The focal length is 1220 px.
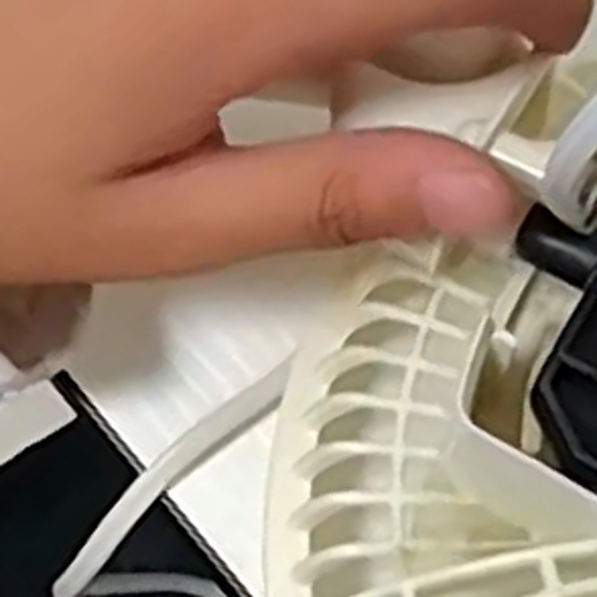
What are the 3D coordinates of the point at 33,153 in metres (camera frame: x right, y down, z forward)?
(-0.040, -0.022, 0.181)

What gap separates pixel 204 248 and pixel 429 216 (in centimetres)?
3.5

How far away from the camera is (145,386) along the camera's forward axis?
24.7cm

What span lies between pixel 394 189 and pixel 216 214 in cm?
2.7

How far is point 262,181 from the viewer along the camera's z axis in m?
0.180

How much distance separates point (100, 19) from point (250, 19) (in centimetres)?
2.3

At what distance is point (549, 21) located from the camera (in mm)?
173

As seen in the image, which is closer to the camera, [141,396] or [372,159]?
[372,159]

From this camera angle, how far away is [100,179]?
180 mm

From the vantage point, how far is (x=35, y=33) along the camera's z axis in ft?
0.586

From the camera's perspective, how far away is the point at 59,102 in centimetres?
17.7

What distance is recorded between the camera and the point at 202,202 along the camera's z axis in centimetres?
18.1

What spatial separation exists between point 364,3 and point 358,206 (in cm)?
3.0

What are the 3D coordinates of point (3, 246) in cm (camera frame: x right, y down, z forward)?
(-4.6, -0.8, 19.0)

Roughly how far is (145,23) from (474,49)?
5.8 cm

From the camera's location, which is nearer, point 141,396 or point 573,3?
point 573,3

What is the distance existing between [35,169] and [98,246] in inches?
0.60

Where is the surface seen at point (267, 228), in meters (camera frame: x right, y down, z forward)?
(-0.005, -0.010, 0.181)

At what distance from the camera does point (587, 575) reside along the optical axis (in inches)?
6.99

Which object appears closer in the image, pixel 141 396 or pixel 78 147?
pixel 78 147

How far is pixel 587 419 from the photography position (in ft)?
0.616
